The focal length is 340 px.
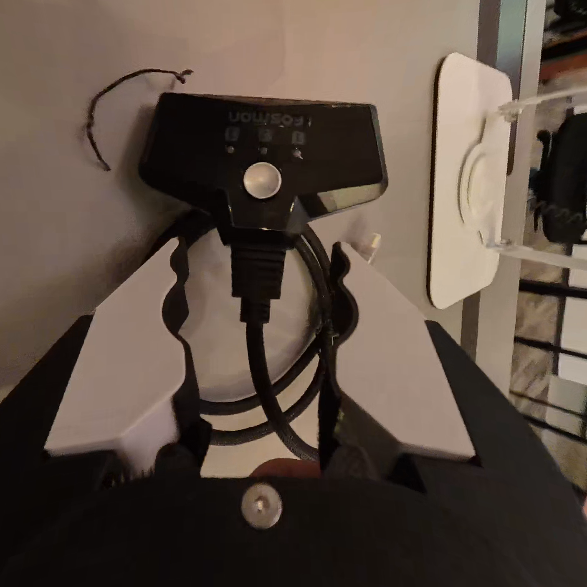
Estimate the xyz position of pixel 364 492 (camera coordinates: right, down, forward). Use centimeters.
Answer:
(1.0, 3.0, 5.4)

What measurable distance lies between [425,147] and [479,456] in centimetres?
28.1

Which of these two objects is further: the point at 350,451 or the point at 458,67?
the point at 458,67

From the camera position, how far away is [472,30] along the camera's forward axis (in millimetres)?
310

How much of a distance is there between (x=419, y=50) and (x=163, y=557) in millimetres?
330

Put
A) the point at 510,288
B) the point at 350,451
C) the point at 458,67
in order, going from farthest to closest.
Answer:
the point at 510,288, the point at 458,67, the point at 350,451

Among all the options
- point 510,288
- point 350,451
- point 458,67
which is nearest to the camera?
point 350,451

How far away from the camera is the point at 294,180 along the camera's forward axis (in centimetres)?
12.8

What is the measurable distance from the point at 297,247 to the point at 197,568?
171 millimetres

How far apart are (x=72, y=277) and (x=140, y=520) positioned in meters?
0.11

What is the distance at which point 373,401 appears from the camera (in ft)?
0.24

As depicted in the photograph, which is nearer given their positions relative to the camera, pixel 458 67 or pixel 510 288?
pixel 458 67

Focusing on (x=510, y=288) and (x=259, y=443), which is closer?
(x=259, y=443)

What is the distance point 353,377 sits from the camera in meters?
0.08

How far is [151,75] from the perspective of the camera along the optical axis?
0.436 ft

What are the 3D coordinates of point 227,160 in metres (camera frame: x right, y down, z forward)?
(-0.026, -0.052, 0.125)

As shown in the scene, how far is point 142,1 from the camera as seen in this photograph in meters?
0.12

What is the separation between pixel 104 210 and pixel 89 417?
0.318 ft

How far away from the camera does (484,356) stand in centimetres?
47.1

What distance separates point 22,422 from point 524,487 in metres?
0.09

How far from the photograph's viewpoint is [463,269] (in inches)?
14.60

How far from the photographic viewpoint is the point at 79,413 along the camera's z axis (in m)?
0.06

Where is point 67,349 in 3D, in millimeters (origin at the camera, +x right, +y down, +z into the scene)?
(-54, 13, 76)
